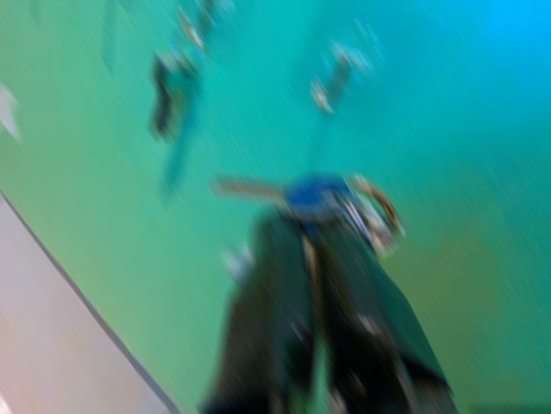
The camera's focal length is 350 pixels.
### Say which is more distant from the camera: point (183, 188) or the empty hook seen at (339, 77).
point (183, 188)

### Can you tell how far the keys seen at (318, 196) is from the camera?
approximately 9 centimeters

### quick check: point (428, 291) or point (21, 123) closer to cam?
point (428, 291)

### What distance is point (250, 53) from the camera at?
approximately 17 centimeters

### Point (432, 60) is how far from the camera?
approximately 13 centimeters

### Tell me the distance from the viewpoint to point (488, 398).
approximately 14 centimeters

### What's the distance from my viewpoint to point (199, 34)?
approximately 19 centimeters

